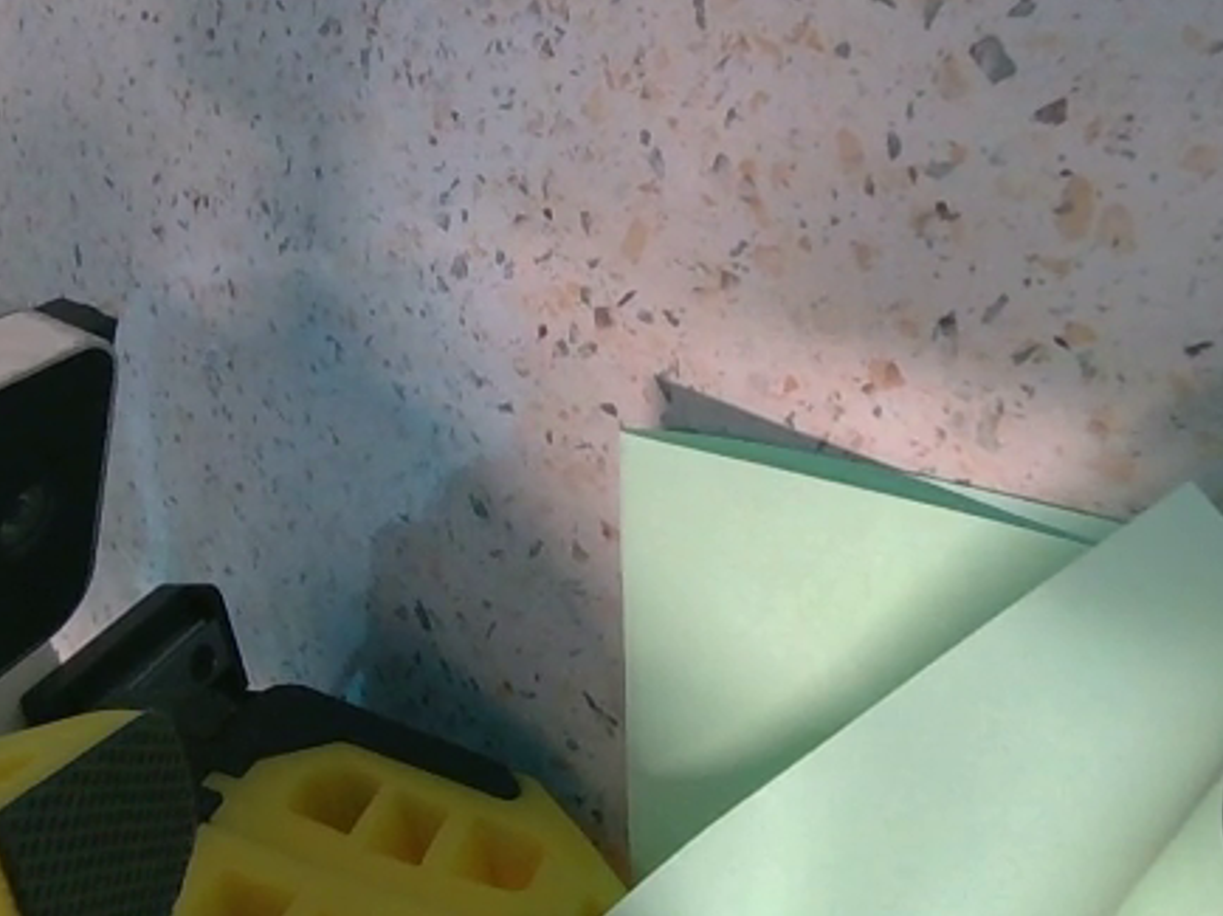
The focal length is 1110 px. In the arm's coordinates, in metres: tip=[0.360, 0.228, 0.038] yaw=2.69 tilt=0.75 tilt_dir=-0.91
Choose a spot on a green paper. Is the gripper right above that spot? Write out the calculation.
Green paper: pixel (934, 866)
Where the gripper would land: (896, 653)
Gap right in the picture: about 0.009 m
Gap up in the picture: about -0.017 m
Picture right, in the arm's axes = (cos(yaw), sin(yaw)) = (cos(2.69), sin(2.69)) = (-0.900, 0.436)
Picture up, in the arm's axes = (-sin(yaw), cos(yaw)) = (-0.436, -0.900)
Move = gap right * picture right + gap up * picture up = 0.009 * (-0.900, 0.436) + (-0.017) * (-0.436, -0.900) = (-0.001, 0.019) m
New position = tip + move = (0.360, 0.228) + (-0.001, 0.019) = (0.359, 0.247) m
Distance to move = sqrt((-0.001)^2 + 0.019^2) = 0.019 m
Lined up (within 0.02 m)? 0.019 < 0.02, so yes
